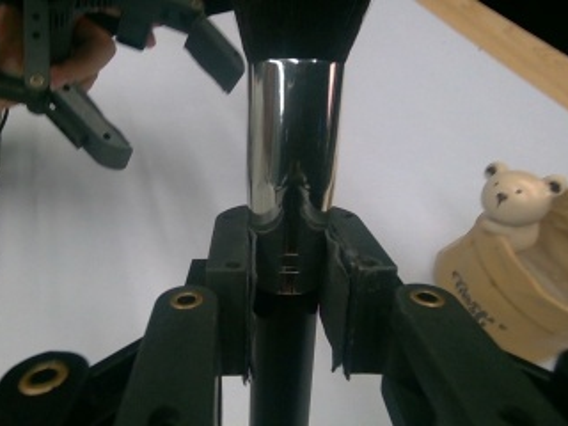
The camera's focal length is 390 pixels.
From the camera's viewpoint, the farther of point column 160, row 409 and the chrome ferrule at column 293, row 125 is the chrome ferrule at column 293, row 125.
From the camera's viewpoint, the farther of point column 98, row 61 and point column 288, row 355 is point column 98, row 61.
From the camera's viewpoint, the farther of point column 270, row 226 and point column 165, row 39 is point column 165, row 39.
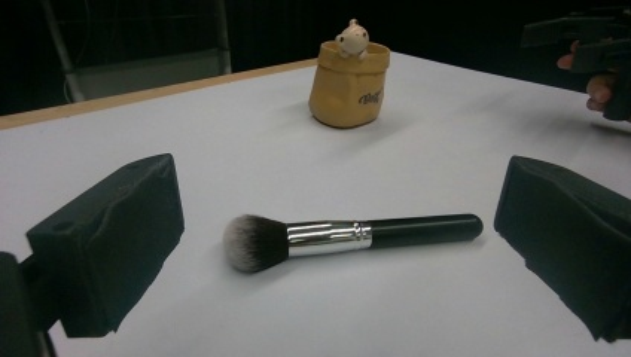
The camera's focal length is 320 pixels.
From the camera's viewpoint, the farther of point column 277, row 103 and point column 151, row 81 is point column 151, row 81.
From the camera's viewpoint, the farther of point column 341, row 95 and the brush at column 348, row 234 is point column 341, row 95.
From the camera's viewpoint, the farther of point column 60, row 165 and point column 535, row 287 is point column 60, row 165.
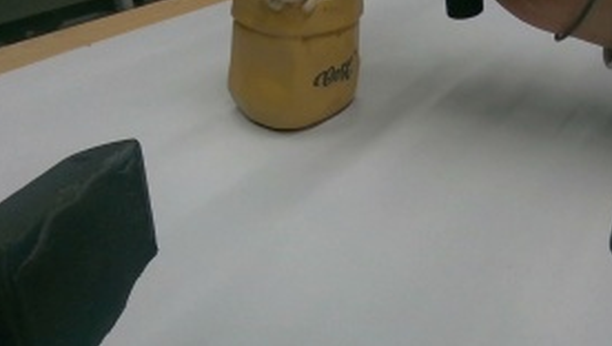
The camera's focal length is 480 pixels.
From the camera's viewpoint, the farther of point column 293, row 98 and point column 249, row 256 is point column 293, row 98.
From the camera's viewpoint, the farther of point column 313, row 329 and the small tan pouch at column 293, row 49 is the small tan pouch at column 293, row 49.
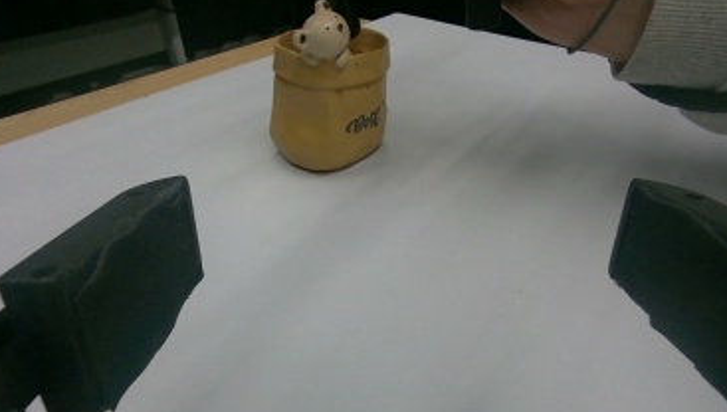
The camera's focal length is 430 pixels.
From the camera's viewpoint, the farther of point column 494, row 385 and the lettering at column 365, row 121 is the lettering at column 365, row 121.
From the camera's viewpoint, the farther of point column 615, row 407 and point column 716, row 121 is point column 716, row 121.
